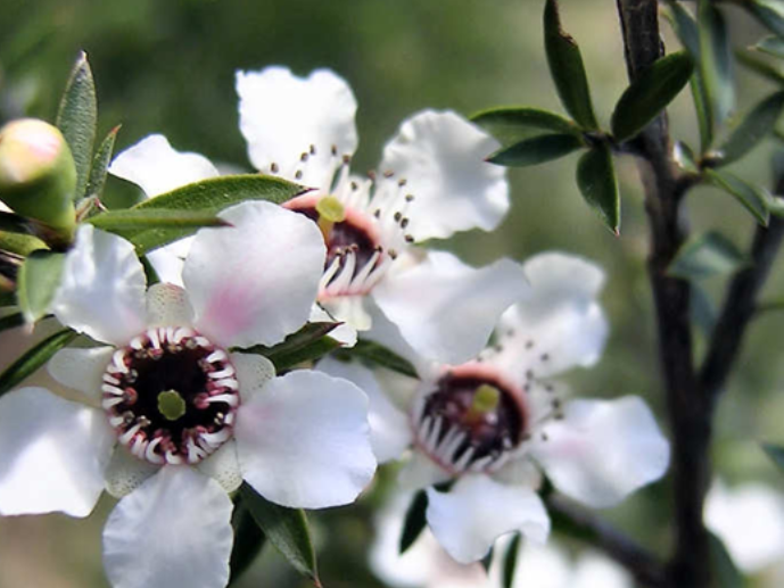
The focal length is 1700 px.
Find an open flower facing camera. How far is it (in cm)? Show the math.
Location: (179, 407)
Edges: (87, 513), (319, 237)
Span in pixels = √((319 - 87)² + (513 - 237)²) = 361 px
Actual span ≈ 1.4 cm
Depth = focal length × actual span / span in pixels = 1700 × 1.4 / 361 = 6.6 cm
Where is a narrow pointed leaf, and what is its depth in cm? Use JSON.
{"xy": [225, 193], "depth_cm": 6.4}
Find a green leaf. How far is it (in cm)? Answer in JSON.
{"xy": [80, 119], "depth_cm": 6.7}
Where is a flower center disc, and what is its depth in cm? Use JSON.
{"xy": [171, 396], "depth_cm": 6.7}
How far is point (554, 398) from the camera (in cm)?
8.1
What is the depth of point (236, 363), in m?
0.067
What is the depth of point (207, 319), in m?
0.067
